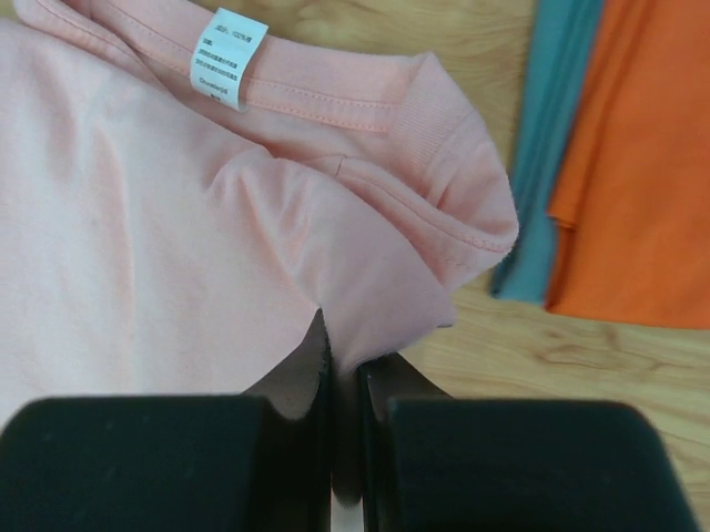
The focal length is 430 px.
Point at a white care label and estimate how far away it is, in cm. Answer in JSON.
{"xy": [230, 39], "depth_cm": 16.9}
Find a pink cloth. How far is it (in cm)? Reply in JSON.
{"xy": [181, 229], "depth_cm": 17.3}
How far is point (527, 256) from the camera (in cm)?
20.9
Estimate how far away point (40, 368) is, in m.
0.197
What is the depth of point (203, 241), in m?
0.173
